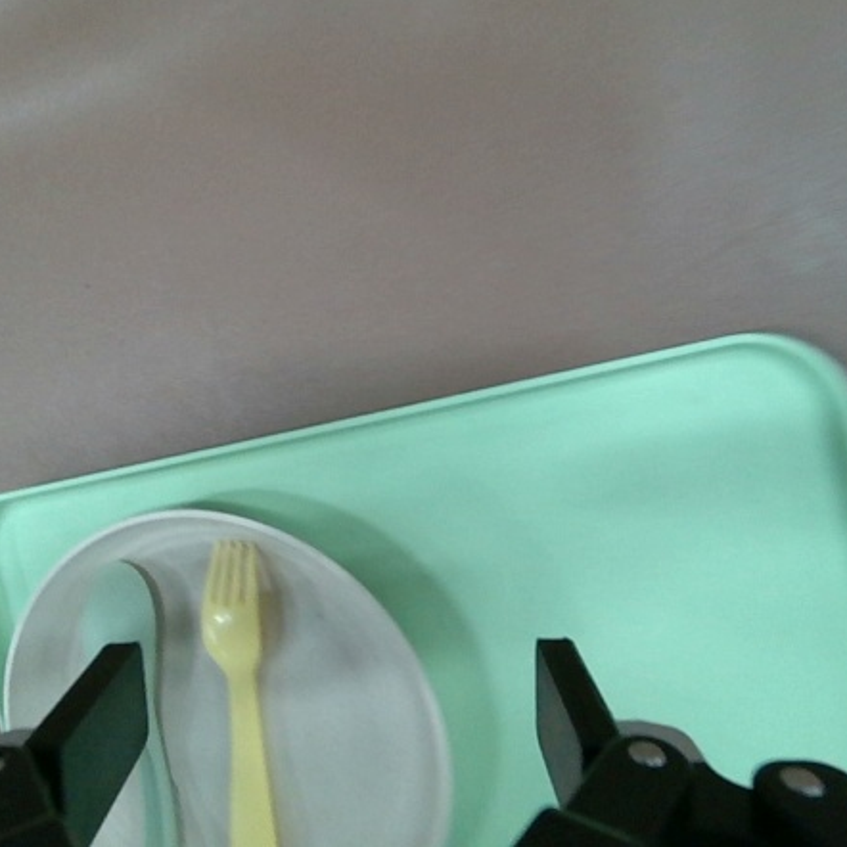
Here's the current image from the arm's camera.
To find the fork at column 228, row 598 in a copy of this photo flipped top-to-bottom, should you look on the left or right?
left
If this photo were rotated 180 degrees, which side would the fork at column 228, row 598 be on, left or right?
right
